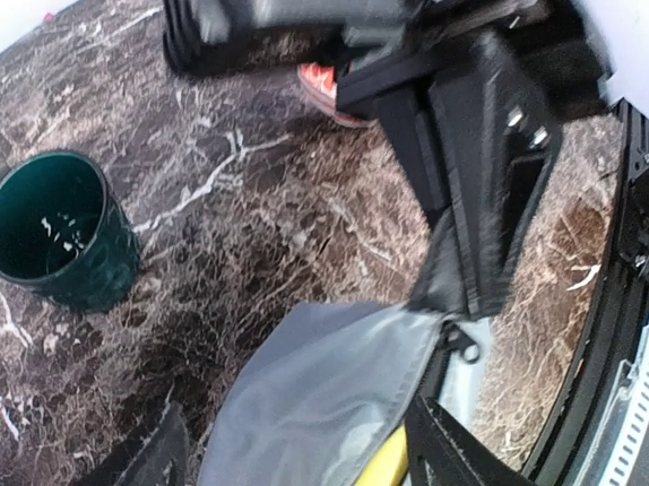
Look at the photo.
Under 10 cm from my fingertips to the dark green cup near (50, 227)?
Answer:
no
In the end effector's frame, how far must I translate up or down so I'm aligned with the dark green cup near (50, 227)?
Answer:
down by 2.1 cm
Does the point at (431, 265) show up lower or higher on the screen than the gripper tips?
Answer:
higher
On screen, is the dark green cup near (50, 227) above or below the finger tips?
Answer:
above
